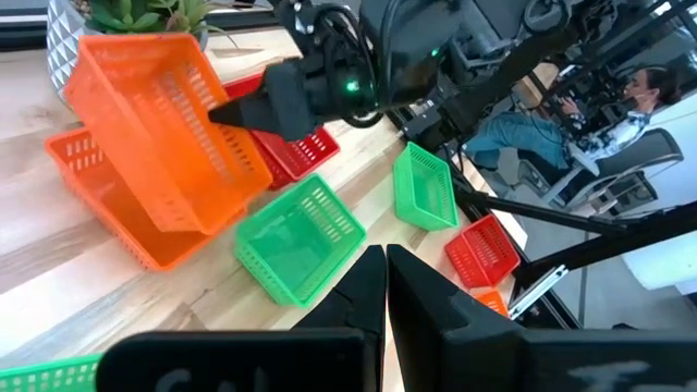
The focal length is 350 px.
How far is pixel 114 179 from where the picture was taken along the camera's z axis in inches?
14.49

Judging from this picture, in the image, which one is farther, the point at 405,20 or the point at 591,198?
the point at 591,198

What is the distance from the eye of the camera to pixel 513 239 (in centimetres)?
84.8

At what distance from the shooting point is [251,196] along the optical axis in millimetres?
357

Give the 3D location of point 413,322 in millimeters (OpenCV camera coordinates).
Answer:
(13, 26, 74)

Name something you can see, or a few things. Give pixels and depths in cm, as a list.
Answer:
- orange basket [163,130]: 32.2 cm

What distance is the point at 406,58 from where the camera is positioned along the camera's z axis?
0.888ft

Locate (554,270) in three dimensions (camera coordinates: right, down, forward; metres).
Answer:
(0.422, 0.147, 0.728)

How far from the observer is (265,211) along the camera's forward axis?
0.409 m

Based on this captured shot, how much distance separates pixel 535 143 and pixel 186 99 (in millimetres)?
2174

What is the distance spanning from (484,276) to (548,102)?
5.601 feet

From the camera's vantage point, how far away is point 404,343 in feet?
0.270

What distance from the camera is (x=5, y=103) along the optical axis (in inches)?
13.48

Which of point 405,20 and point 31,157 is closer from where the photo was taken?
point 405,20

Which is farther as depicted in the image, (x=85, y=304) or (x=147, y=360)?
(x=85, y=304)

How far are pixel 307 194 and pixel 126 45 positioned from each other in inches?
10.86

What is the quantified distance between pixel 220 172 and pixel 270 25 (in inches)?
16.64

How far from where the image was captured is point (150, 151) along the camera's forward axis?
0.259 m
